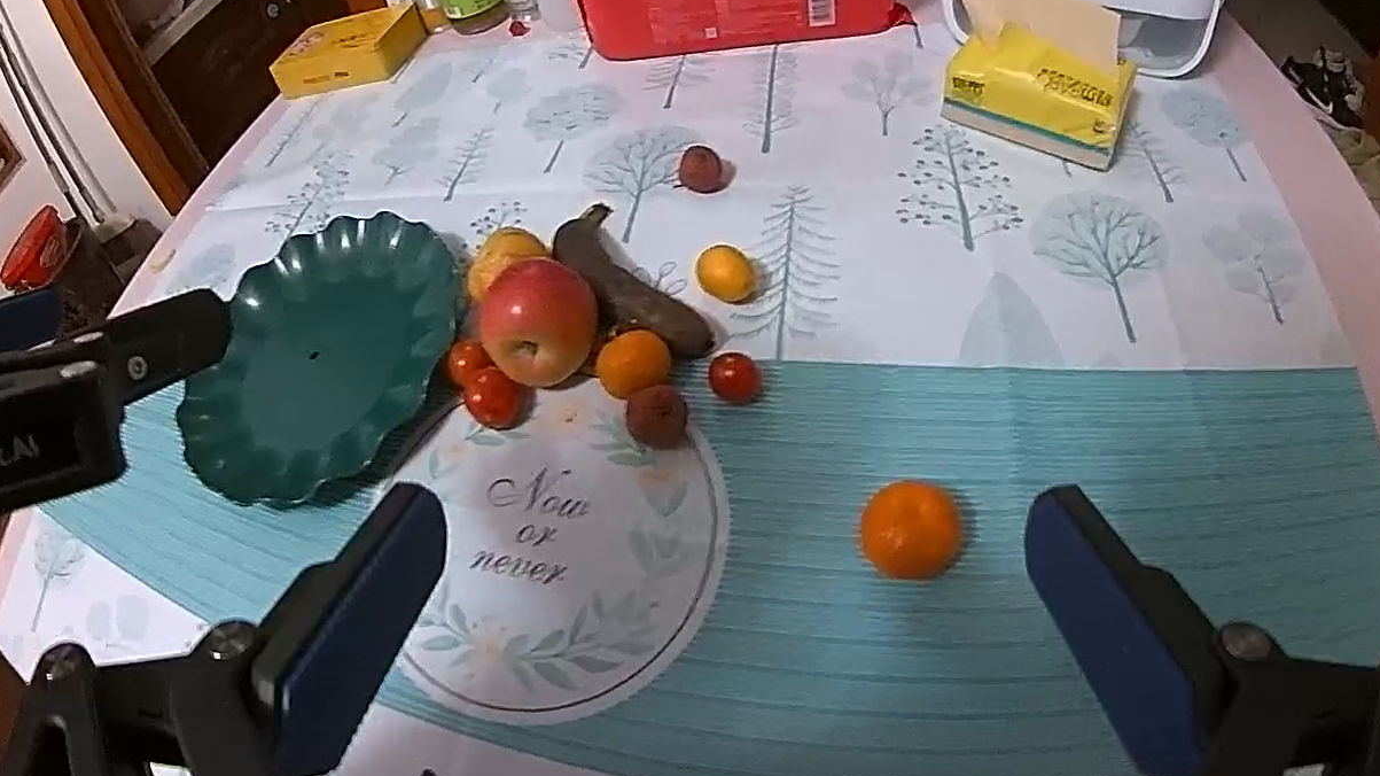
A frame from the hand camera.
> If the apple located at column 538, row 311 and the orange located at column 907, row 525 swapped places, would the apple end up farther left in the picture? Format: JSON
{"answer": "no"}
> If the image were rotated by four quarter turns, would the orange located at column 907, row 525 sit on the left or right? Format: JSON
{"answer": "right"}
